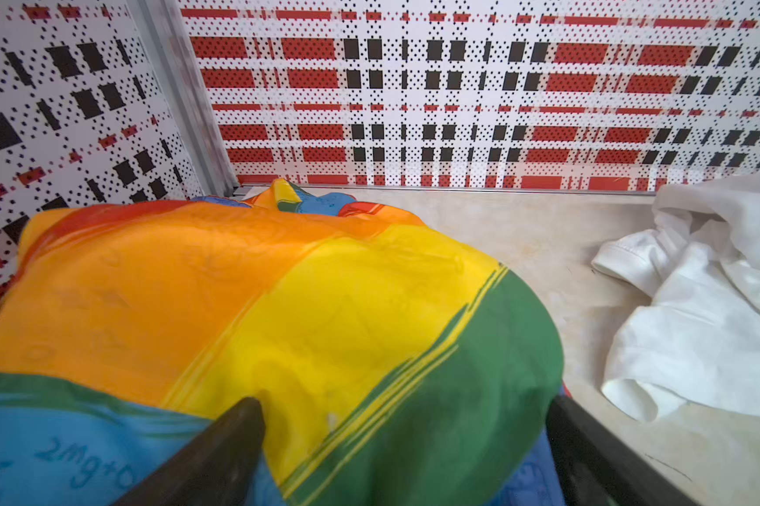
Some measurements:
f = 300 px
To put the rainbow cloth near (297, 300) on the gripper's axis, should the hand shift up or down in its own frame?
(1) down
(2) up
2
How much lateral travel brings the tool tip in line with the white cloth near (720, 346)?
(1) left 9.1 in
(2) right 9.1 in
2
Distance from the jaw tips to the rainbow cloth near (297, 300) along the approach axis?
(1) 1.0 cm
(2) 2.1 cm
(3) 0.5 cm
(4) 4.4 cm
2
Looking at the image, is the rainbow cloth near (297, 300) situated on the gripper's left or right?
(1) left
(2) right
1
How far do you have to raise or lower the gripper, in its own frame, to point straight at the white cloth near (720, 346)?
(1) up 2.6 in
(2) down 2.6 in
2
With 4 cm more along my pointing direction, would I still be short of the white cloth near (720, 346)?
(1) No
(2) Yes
2
